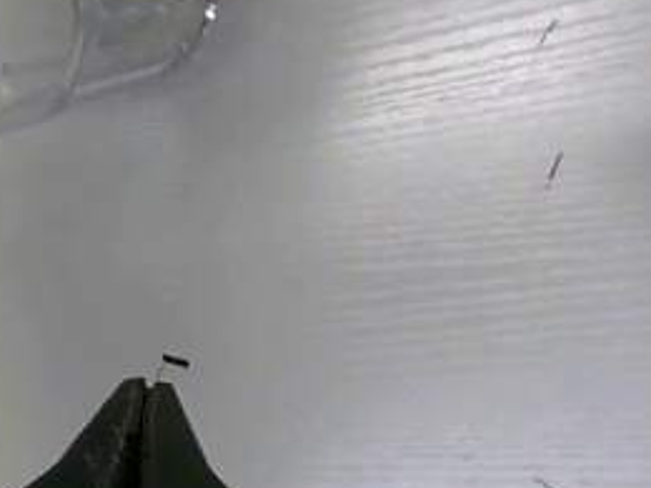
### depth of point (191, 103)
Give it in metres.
0.319 m

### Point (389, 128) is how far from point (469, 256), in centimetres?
4.4 cm

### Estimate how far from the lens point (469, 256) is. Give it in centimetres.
29.2 cm

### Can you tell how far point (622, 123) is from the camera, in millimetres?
265 mm

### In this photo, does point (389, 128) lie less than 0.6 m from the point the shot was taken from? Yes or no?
yes

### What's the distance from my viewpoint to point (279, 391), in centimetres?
33.2 cm

